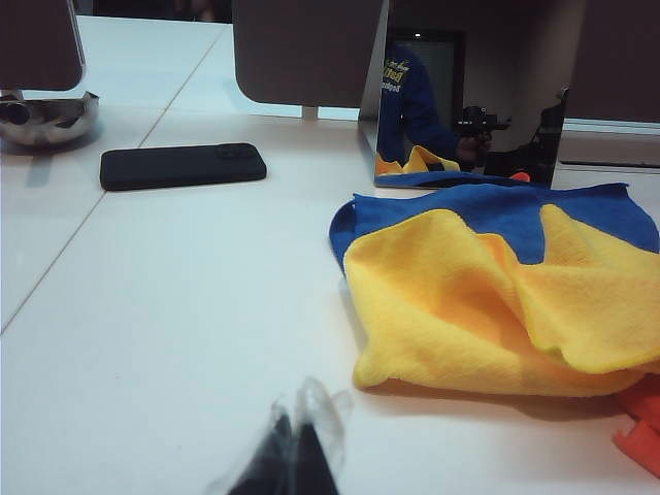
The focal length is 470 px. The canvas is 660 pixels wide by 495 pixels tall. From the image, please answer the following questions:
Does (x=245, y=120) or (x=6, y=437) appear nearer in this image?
(x=6, y=437)

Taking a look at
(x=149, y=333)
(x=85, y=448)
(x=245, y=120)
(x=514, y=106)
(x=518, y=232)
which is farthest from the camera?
(x=245, y=120)

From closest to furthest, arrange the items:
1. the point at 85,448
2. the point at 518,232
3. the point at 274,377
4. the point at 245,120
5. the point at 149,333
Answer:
the point at 85,448, the point at 274,377, the point at 149,333, the point at 518,232, the point at 245,120

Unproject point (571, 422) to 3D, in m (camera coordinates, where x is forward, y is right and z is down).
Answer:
(0.265, 0.131, 0.098)

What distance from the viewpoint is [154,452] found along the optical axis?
9.16 inches

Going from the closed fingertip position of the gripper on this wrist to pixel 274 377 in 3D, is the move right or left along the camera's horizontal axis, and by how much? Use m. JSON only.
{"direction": "left", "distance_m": 0.029}

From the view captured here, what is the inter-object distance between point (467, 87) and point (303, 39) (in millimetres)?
232

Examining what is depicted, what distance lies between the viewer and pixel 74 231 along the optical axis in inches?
15.28

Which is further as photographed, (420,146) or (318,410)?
(420,146)

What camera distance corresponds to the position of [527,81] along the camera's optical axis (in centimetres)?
48.9

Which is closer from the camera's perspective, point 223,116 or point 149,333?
point 149,333

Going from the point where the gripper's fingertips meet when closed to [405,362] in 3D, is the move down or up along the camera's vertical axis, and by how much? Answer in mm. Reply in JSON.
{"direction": "down", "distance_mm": 26}

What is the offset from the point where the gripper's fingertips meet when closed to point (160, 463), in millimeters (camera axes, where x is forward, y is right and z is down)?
(133, -77, 66)

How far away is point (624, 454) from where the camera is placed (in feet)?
0.82

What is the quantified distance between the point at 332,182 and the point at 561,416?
1.048ft

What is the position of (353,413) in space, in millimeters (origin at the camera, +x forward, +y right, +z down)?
(260, 8, 91)

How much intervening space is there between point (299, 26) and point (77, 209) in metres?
0.35

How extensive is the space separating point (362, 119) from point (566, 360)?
498 mm

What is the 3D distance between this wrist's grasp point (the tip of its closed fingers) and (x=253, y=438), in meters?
0.16

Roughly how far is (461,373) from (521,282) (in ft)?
0.23

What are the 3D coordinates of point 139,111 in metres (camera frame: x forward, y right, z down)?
(0.640, -0.271, -0.186)

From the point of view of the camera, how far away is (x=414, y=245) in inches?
12.39

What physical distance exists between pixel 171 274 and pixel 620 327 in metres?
0.29

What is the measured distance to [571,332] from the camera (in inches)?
10.26

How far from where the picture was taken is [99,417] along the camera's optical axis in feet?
0.81

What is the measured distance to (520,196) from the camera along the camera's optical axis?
0.47 meters

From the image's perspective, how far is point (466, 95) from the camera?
49.4 centimetres
